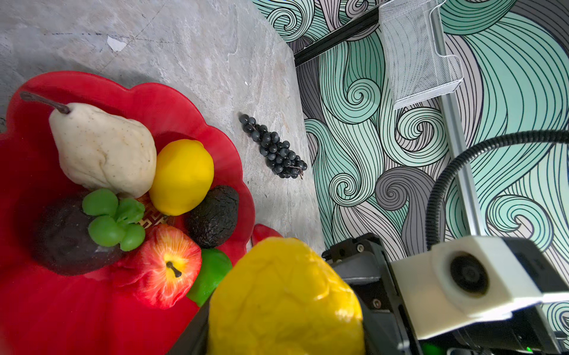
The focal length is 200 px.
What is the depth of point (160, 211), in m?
0.22
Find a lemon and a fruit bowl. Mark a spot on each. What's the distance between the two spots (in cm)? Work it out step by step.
Lemon: at (181, 176), depth ≈ 20.9 cm
Fruit bowl: at (172, 104), depth ≈ 22.8 cm
Gap in the image plane ≈ 8.1 cm
Depth gap = 22.8 - 20.9 = 1.9 cm
Total distance = sqrt(gap in the image plane^2 + depth gap^2) = sqrt(8.1^2 + 1.9^2) = 8.3 cm
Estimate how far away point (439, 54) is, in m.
0.53
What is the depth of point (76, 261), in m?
0.14
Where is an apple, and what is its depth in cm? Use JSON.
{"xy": [166, 267], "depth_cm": 17.1}
